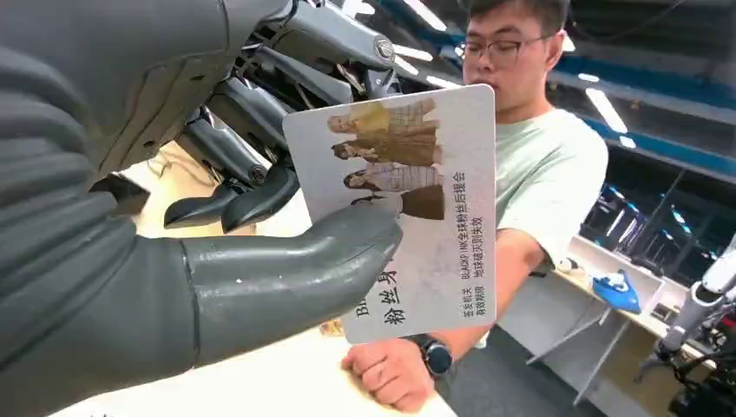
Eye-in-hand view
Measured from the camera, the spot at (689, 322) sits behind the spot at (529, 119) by eight hundred fourteen millimetres.
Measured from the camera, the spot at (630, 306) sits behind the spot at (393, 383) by one thousand eight hundred forty-six millimetres.
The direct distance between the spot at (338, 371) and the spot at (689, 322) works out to one thousand seven hundred sixty-eight millimetres.
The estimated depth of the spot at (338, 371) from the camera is five hundred four millimetres.
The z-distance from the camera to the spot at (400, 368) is four hundred ninety-three millimetres.
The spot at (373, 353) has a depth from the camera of four hundred ninety-nine millimetres.
